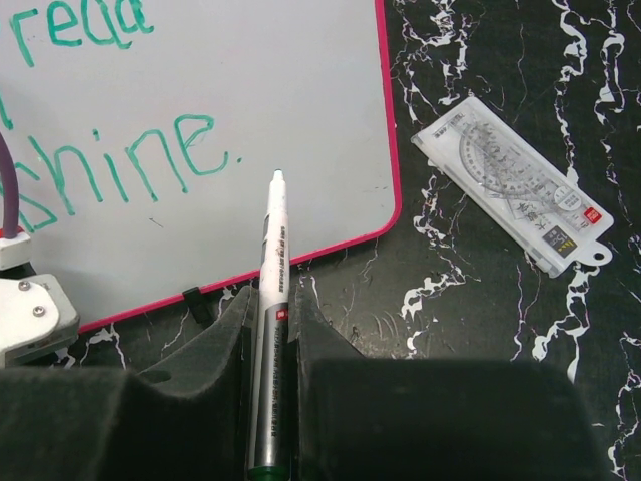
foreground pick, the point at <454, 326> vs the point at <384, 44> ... the point at <384, 44>
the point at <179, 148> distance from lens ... 28.0 centimeters
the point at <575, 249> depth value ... 37.9 centimeters
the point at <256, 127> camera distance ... 28.8 centimeters
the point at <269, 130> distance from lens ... 29.1 centimeters
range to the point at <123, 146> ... 26.9 centimeters
